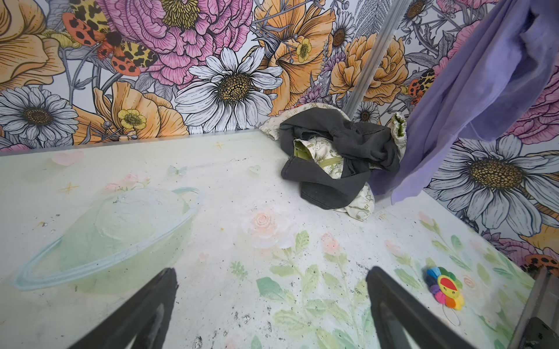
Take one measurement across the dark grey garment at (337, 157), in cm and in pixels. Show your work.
True size ≈ 26.1 cm
Edge pixels: (288, 159), (397, 155)
Size in pixels = √((397 − 288)² + (159 − 155)²) = 109 px
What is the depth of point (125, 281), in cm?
29.8
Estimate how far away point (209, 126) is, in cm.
63.8
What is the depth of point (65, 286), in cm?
27.8
